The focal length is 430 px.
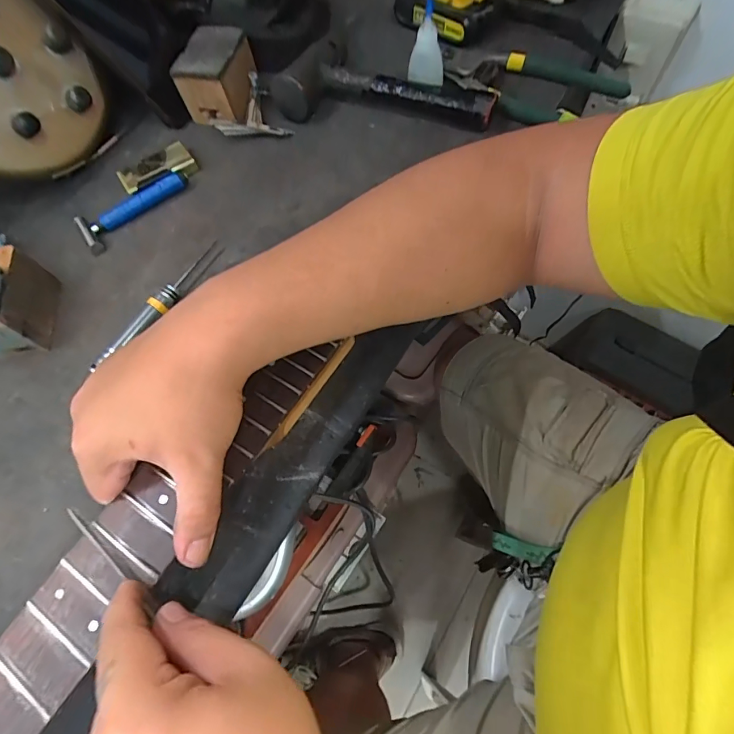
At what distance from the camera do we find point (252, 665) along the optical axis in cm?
19.6

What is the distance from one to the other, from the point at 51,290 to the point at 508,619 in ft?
1.974

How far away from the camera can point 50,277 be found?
1.204ft

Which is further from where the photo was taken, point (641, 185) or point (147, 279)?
point (147, 279)

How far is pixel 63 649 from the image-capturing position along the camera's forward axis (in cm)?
23.4

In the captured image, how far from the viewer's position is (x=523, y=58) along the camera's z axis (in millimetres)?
409

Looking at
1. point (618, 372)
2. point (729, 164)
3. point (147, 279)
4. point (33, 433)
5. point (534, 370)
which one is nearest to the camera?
point (729, 164)

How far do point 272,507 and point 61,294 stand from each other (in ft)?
0.883

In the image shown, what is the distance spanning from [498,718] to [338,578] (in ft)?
0.997

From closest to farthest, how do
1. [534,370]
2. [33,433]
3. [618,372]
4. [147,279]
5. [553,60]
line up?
[33,433] → [147,279] → [553,60] → [534,370] → [618,372]

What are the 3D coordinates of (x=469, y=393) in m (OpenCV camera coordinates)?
(0.135, 0.034, 0.562)

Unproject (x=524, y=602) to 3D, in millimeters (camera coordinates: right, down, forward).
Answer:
(195, 290, 529)

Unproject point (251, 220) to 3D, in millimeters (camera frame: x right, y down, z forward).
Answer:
(-106, -134, 394)

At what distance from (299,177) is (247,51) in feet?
0.488

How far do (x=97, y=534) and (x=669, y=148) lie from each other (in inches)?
15.25

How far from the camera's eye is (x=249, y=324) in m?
0.251

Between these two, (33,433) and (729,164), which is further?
(33,433)

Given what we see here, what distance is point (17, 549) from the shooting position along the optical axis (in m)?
0.289

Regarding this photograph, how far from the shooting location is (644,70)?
0.475 metres

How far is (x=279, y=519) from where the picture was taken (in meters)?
0.291

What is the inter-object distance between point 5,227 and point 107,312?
0.164 metres

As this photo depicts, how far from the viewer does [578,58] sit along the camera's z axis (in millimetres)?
465

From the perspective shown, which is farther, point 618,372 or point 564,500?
point 618,372
